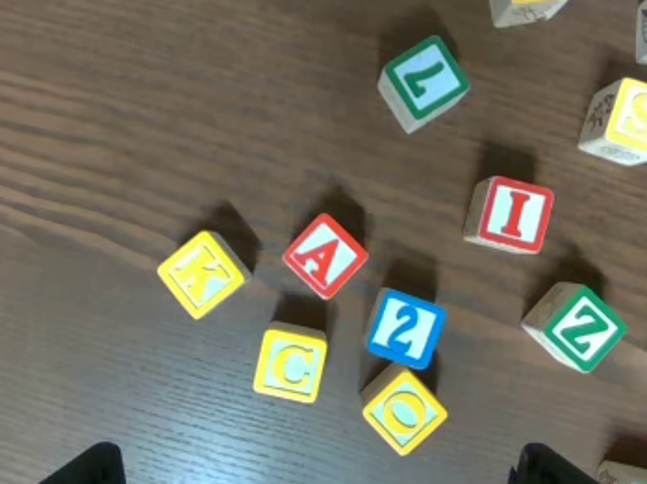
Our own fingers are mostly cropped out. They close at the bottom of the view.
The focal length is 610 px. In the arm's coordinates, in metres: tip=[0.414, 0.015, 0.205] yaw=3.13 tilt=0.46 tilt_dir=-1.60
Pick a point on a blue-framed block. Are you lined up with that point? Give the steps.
Blue-framed block: at (410, 351)
Where the gripper would land: (306, 342)
Offset right in the image ≈ 0.047 m
Offset up in the image ≈ -0.003 m
Image right, in the arm's axes = (cos(yaw), sin(yaw)) = (cos(3.13), sin(3.13)) = (-1.000, 0.012)
Image up, in the arm's axes = (-sin(yaw), cos(yaw)) = (-0.012, -1.000)
Move = offset right × image right + offset up × image up = 0.047 × (-1.000, 0.012) + (-0.003) × (-0.012, -1.000) = (-0.047, 0.004) m
Goal = tip + move = (0.414, 0.015) + (-0.047, 0.004) = (0.367, 0.019) m
Length of the move = √((-0.047)² + 0.004²) = 0.047 m
Lined up (within 0.02 m)? 0.047 ≥ 0.02, so no
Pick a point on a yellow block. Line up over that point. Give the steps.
Yellow block: at (291, 364)
Where the gripper would land: (306, 342)
Offset right in the image ≈ -0.007 m
Offset up in the image ≈ -0.010 m
Image right, in the arm's axes = (cos(yaw), sin(yaw)) = (cos(3.13), sin(3.13)) = (-1.000, 0.012)
Image up, in the arm's axes = (-sin(yaw), cos(yaw)) = (-0.012, -1.000)
Move = offset right × image right + offset up × image up = -0.007 × (-1.000, 0.012) + (-0.010) × (-0.012, -1.000) = (0.007, 0.010) m
Goal = tip + move = (0.414, 0.015) + (0.007, 0.010) = (0.421, 0.025) m
Length of the move = √(0.007² + 0.010²) = 0.012 m
Already lined up (within 0.02 m)? 0.012 < 0.02, so yes
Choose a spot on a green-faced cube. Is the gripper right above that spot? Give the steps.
Green-faced cube: at (423, 86)
Where the gripper would land: (306, 342)
Offset right in the image ≈ 0.052 m
Offset up in the image ≈ 0.117 m
Image right, in the arm's axes = (cos(yaw), sin(yaw)) = (cos(3.13), sin(3.13)) = (-1.000, 0.012)
Image up, in the arm's axes = (-sin(yaw), cos(yaw)) = (-0.012, -1.000)
Move = offset right × image right + offset up × image up = 0.052 × (-1.000, 0.012) + 0.117 × (-0.012, -1.000) = (-0.053, -0.116) m
Goal = tip + move = (0.414, 0.015) + (-0.053, -0.116) = (0.361, -0.101) m
Length of the move = √((-0.053)² + (-0.116)²) = 0.128 m
Lined up (within 0.02 m)? 0.128 ≥ 0.02, so no
